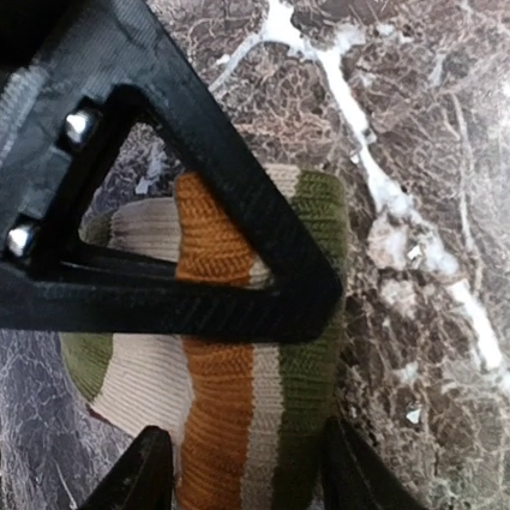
depth to the knitted sock located at (253, 419): 0.08 meters.
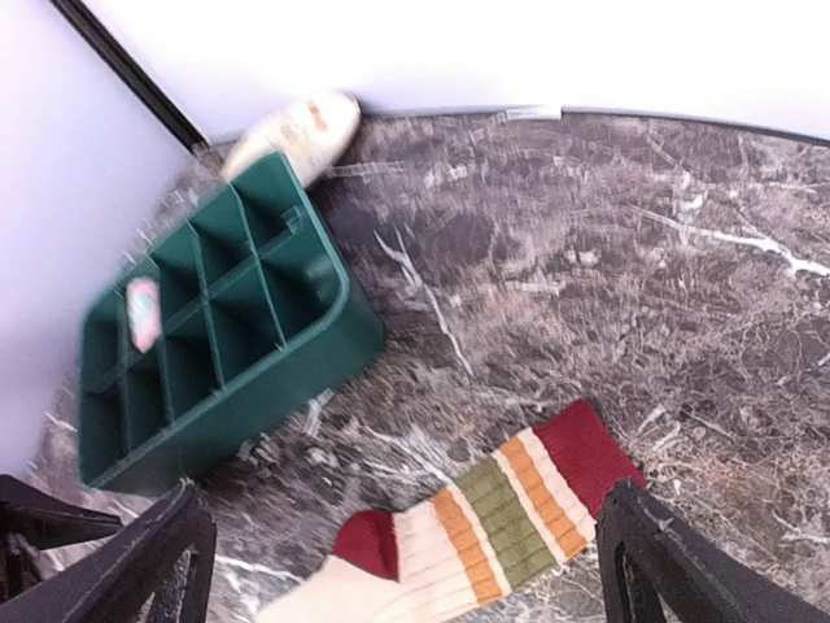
depth to the striped sock: 0.25 meters.
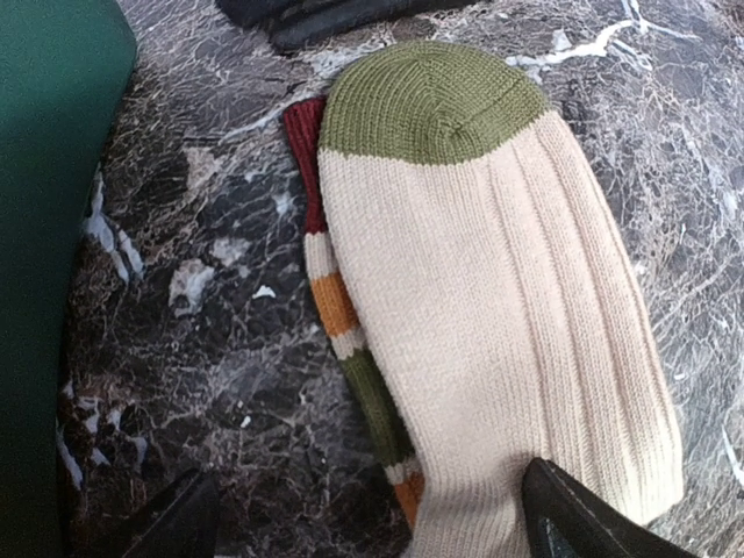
depth to the striped sock located at (391, 441): 0.10 meters.
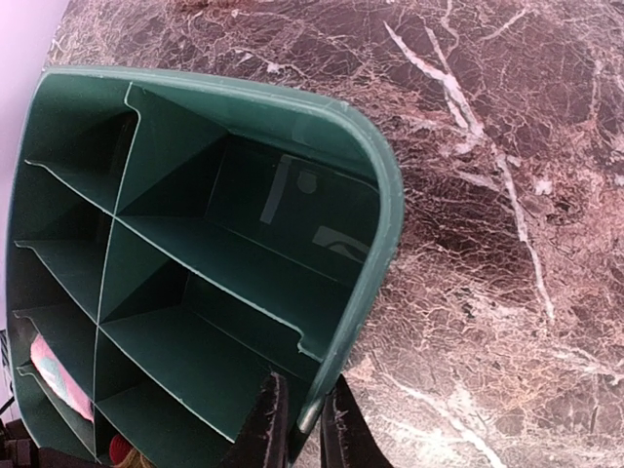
depth to the green bin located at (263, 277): 0.14 meters.
